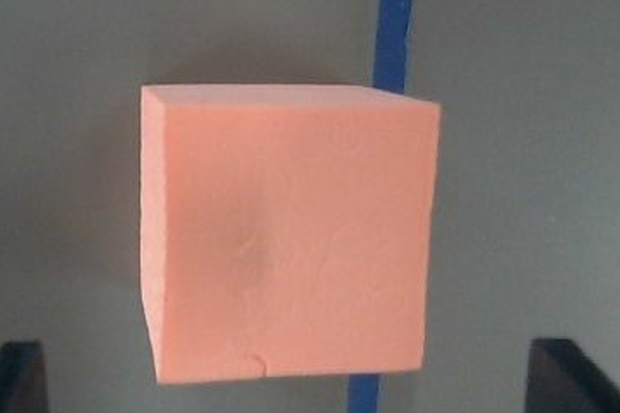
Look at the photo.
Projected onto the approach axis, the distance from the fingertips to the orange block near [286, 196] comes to 0.019m.
